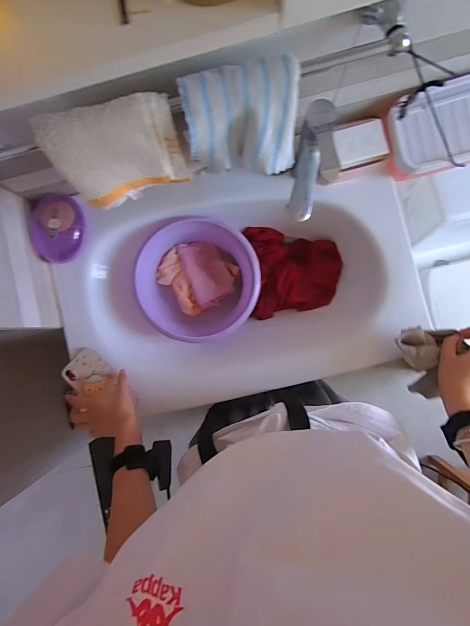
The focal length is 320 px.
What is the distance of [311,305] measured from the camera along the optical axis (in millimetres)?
704

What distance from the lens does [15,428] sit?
32.73 inches

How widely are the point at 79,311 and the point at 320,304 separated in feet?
1.717

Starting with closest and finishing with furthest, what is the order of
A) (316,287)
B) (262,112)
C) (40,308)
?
(262,112) → (40,308) → (316,287)

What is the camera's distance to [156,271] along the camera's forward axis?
707 millimetres

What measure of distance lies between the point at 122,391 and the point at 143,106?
441 mm

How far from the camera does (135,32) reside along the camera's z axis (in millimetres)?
234

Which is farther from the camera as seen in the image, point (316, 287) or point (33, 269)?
point (316, 287)

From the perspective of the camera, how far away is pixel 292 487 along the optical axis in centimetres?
28.4

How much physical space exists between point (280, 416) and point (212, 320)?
319mm

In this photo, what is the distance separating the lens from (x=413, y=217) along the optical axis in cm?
88.9

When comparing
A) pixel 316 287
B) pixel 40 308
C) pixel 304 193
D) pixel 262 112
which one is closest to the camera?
pixel 262 112

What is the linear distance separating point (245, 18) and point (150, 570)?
40.7cm

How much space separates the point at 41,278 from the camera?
1.981 ft

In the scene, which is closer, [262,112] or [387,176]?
[262,112]

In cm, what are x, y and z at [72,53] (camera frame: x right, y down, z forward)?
(-12.3, -19.6, 23.9)

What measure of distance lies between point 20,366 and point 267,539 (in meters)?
0.831

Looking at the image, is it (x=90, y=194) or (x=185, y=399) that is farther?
(x=185, y=399)

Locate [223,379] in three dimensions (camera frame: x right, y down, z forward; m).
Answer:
(-0.026, 0.153, 0.726)

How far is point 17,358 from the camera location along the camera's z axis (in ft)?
2.677

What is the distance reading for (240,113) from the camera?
0.385 metres

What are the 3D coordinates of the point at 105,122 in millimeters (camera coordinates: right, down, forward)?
(-151, -223, 370)

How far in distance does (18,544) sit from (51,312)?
1596 millimetres
